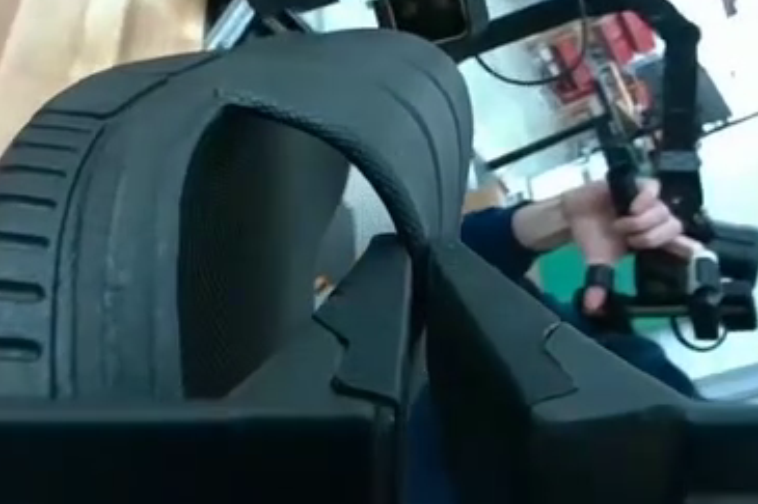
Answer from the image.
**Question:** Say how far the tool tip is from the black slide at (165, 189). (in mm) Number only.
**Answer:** 44

